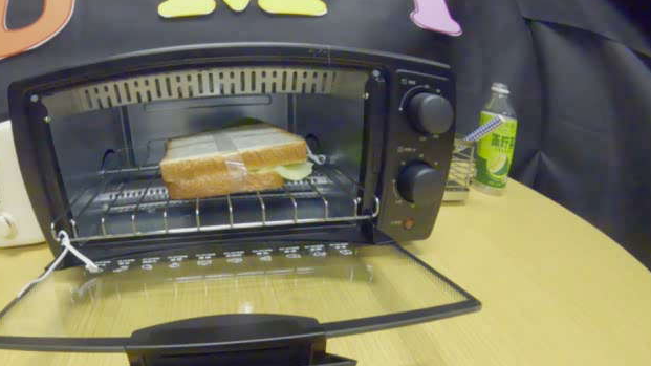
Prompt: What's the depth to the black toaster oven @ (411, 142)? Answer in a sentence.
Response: The depth of the black toaster oven @ (411, 142) is 9.7 inches.

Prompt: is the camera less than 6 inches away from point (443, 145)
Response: No

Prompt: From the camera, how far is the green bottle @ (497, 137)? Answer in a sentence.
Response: From the lens, the green bottle @ (497, 137) is about 17.9 inches away.

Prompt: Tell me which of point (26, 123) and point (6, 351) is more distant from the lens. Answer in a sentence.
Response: Comparing point (26, 123) with point (6, 351), the object at greater depth is point (26, 123).

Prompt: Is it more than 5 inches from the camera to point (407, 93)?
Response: Yes

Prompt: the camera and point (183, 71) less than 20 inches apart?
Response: Yes

